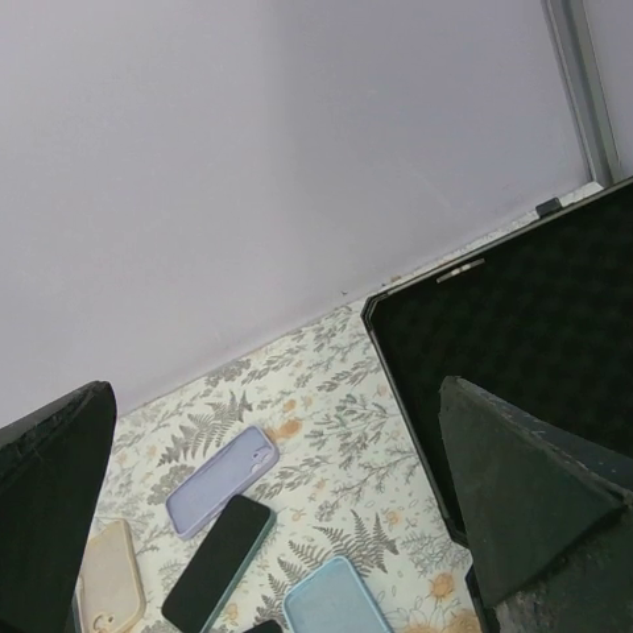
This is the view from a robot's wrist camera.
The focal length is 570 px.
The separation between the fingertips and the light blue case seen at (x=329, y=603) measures 42.8 centimeters.
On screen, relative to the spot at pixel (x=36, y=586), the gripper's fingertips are higher.
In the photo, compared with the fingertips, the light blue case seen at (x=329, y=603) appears lower.
